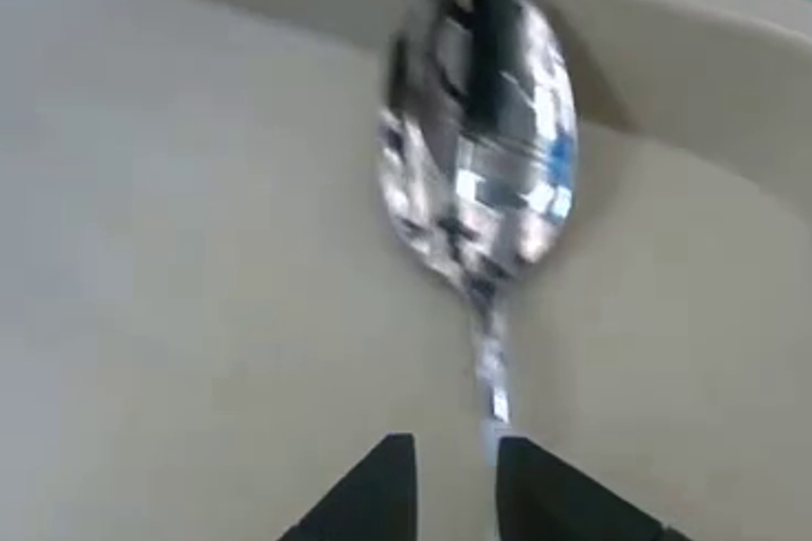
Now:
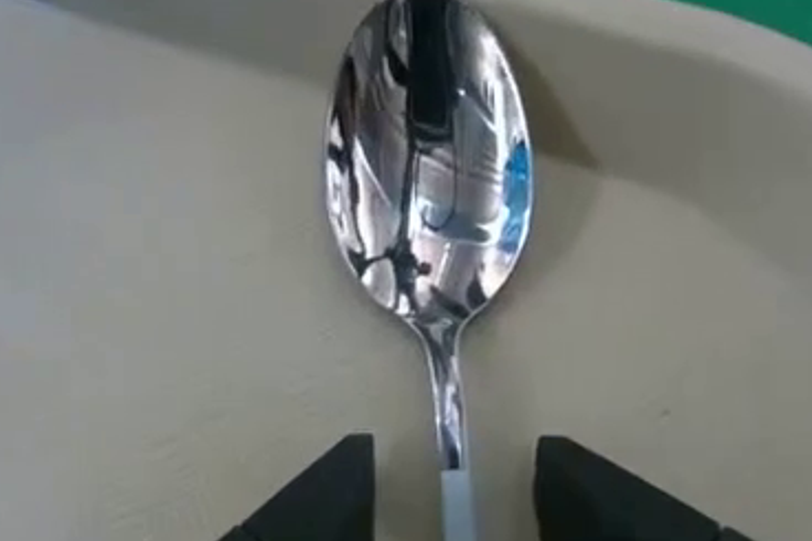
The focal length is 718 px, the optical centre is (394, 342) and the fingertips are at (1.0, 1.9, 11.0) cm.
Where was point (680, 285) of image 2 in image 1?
[718, 258]
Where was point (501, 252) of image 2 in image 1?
[546, 223]
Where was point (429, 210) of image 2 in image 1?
[480, 185]
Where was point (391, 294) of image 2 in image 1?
[442, 260]
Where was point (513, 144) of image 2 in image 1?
[556, 125]
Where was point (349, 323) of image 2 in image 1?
[401, 289]
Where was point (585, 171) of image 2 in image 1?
[629, 136]
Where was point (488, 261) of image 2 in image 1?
[533, 230]
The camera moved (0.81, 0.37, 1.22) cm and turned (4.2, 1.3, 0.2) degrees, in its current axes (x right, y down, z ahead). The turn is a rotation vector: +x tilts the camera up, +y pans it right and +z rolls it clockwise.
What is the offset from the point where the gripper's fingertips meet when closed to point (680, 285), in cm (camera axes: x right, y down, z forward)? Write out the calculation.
Same point in image 1: (718, 258)
Lens distortion: small
With the camera's turn undone = (718, 258) rotated by (-4.2, -1.3, -0.2) degrees = (697, 310)
Parallax in y = 310 - 285 = 25 px
Pixels from centre = 310 - 342 = -32 px
Depth = (focal length × move down - pixels from centre × move ahead) / parallax = (718 × 0.37 - (-32) × 1.22) / 25 = (265.66 - (-39.04)) / 25 = 304.7 / 25 = 12.2 cm
Right of the camera = (x - centre x) × depth / focal length = (680 - 394) × 12.2 / 718 = 4.9 cm
Down from the camera = (y - centre y) × depth / focal length = (285 - 342) × 12.2 / 718 = -1.0 cm
Offset = (right, down, depth) - fingertips = (4.9, -1.0, 12.2) - (1.0, 1.9, 11.0) = (3.9, -2.9, 1.2) cm
Is that point where the fingertips would close? no
